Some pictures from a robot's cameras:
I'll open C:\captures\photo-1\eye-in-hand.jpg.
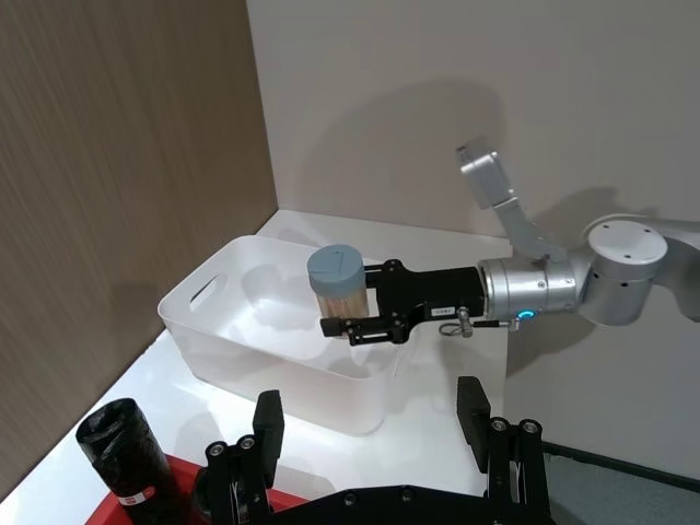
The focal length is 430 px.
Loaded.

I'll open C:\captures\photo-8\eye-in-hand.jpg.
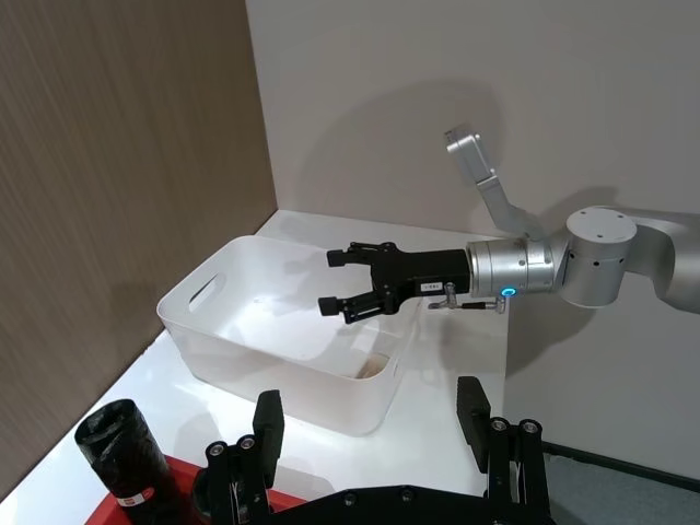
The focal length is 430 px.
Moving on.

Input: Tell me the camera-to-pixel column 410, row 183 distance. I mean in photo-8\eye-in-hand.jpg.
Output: 80.7 centimetres
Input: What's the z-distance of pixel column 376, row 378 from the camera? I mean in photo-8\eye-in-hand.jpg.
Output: 42.3 centimetres
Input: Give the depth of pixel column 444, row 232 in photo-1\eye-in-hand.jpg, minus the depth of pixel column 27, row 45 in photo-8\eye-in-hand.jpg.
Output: 42.6 centimetres
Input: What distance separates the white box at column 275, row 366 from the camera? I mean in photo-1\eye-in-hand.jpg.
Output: 46.3 centimetres
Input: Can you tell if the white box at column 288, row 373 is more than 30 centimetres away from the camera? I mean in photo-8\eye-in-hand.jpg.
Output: Yep
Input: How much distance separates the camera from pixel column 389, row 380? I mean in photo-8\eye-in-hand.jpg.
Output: 46.2 centimetres
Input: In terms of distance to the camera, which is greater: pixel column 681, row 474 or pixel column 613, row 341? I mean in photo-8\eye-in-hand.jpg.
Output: Pixel column 681, row 474
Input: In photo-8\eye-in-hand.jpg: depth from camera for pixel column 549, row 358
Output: 92.6 centimetres
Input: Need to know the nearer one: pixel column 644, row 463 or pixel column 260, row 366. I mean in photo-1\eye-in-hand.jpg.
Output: Pixel column 260, row 366
